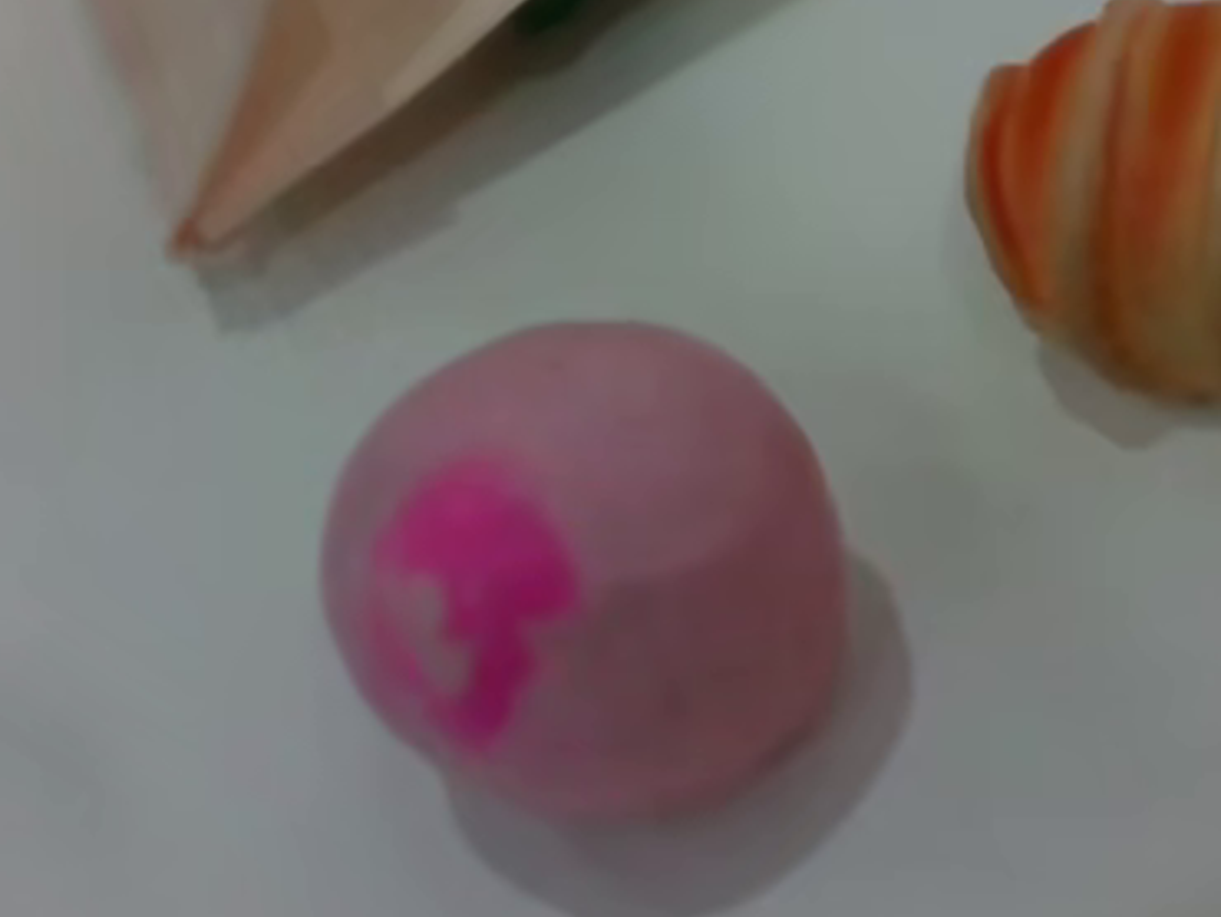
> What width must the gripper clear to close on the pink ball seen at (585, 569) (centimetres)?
~6.2 centimetres
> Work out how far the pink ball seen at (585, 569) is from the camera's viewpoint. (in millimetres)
~222 millimetres
